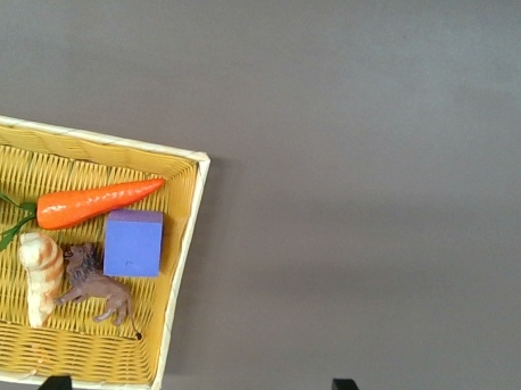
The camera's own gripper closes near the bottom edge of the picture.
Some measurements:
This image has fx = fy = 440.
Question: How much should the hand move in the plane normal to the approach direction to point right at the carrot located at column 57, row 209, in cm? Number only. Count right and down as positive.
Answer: (-18.2, -4.3)

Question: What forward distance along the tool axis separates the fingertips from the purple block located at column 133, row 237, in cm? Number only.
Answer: 31.4

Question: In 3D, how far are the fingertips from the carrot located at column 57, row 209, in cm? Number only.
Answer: 37.6

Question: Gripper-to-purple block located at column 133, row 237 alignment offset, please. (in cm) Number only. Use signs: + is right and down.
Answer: (-9.6, -1.4)

